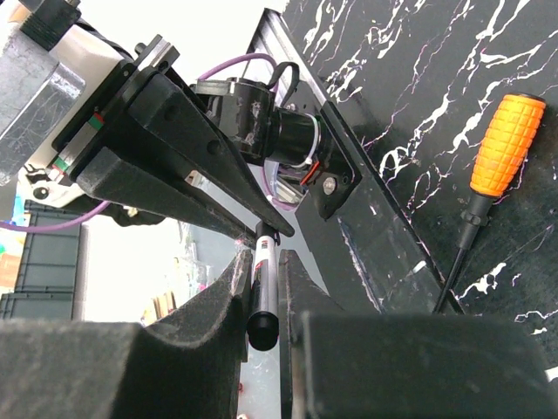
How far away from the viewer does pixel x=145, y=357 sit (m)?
0.034 m

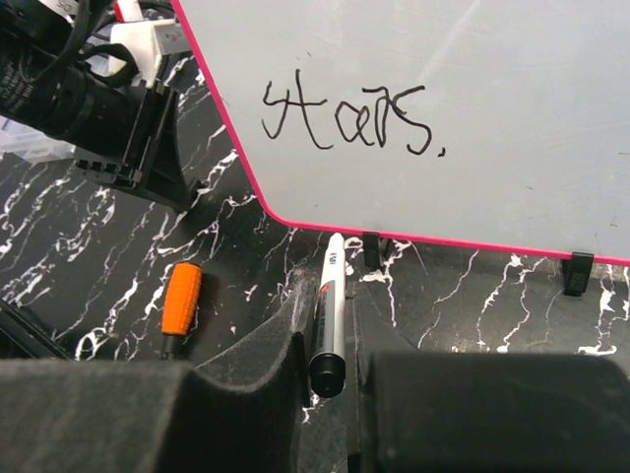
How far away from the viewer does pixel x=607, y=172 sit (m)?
0.224 m

